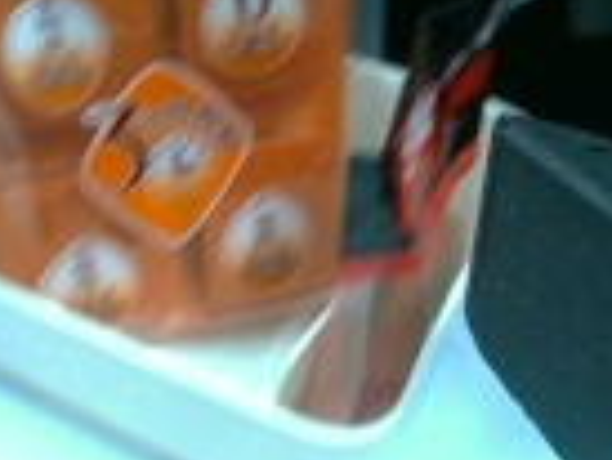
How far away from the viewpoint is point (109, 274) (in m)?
0.32

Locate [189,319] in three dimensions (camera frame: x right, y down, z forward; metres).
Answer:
(-0.042, 0.032, 0.343)

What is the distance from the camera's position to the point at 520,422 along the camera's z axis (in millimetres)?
368

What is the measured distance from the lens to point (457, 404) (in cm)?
36.8

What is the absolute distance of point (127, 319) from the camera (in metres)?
0.33

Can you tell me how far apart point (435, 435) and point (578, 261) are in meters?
0.27

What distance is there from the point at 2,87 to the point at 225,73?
75 millimetres

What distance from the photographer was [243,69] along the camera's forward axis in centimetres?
32.4

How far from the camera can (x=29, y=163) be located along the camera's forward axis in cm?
29.6

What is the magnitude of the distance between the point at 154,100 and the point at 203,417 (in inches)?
4.04

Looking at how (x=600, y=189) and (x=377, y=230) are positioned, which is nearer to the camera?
(x=600, y=189)

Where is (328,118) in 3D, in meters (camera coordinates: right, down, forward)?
(0.006, -0.040, 0.350)

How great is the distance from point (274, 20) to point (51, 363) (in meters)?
0.13

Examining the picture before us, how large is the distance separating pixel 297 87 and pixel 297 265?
6.5 cm

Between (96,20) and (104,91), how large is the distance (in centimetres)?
2.3

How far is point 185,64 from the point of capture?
1.027 feet

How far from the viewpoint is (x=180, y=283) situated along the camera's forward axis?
335mm

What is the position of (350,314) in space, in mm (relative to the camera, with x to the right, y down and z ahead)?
(11, 24, 276)

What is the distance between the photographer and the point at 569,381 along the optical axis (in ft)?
0.32
